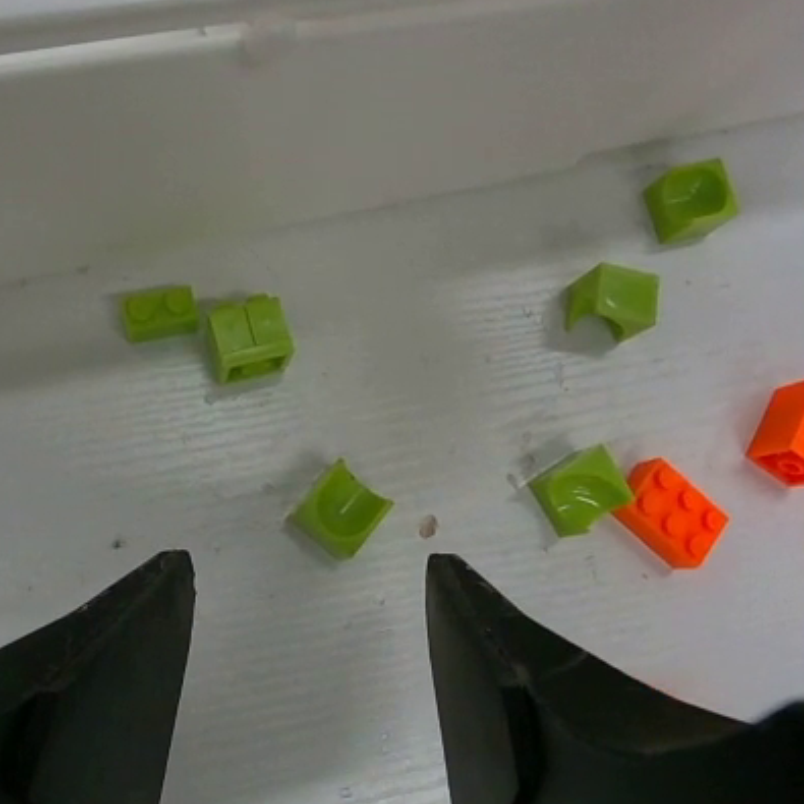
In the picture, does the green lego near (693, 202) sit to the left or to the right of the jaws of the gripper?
right
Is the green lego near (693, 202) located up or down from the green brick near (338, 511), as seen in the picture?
up
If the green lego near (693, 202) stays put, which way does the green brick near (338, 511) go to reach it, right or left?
right
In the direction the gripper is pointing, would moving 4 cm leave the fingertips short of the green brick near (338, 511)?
no
